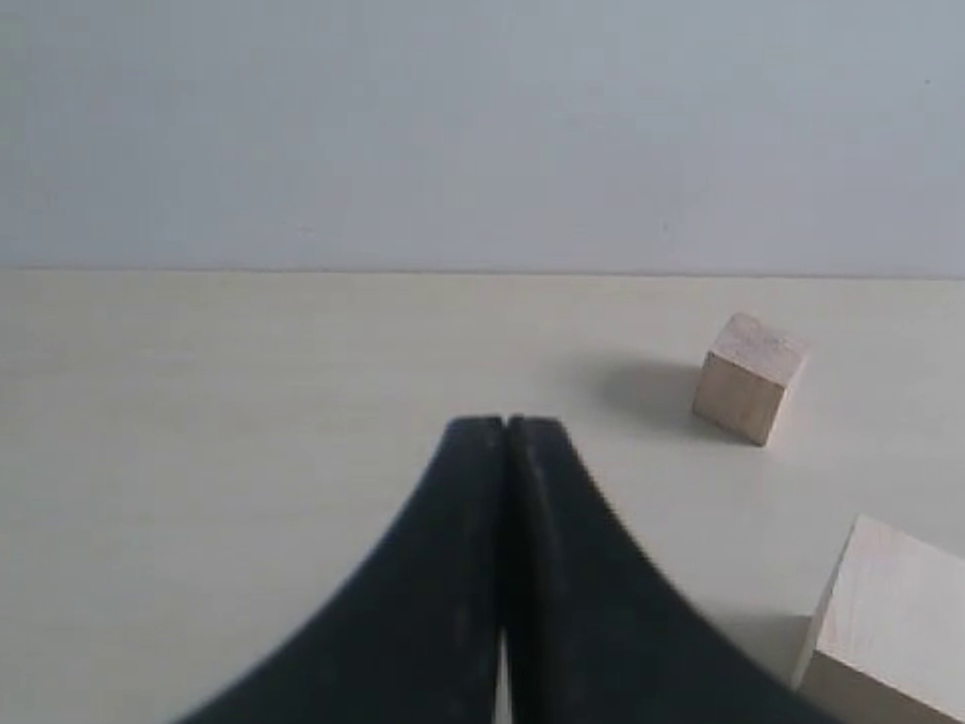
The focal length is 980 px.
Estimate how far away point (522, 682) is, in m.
0.092
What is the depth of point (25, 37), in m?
0.574
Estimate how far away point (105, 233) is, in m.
0.659
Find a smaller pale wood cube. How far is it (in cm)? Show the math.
Position in the image: (755, 362)
Endpoints: (724, 425), (769, 329)
Apparent span = sqrt((769 - 724)**2 + (425 - 329)**2) = 106 px
Actual span ~ 6.5 cm
Distance = focal length * actual span / apparent span = 980 * 6.5 / 106 = 60.1 cm
